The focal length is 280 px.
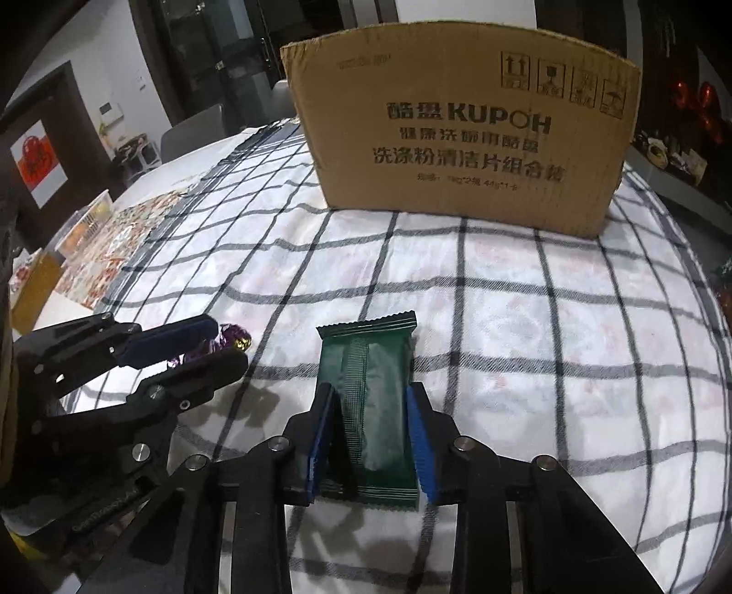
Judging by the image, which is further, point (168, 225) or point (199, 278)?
point (168, 225)

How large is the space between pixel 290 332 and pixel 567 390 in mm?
161

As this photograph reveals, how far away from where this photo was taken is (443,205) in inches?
7.83

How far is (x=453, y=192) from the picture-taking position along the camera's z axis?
18.6 centimetres

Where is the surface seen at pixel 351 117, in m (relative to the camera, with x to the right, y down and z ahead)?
(-0.013, -0.131, 0.154)

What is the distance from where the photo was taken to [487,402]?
0.12 metres

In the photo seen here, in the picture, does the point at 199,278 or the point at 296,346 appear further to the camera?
the point at 199,278

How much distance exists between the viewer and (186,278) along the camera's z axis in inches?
8.84

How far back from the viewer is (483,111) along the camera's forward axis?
12.5cm

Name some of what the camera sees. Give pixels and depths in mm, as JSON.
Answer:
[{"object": "dark green snack packet", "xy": [366, 389], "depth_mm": 120}]

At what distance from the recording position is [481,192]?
0.18 meters

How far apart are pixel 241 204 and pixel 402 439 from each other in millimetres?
303

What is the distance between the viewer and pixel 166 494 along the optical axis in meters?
0.05

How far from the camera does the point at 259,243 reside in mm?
228

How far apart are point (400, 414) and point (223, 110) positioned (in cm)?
90.6

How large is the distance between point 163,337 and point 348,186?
0.561 feet

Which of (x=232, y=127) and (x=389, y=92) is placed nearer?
(x=389, y=92)

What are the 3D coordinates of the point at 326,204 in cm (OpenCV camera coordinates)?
(-4.1, -10.3, 24.6)
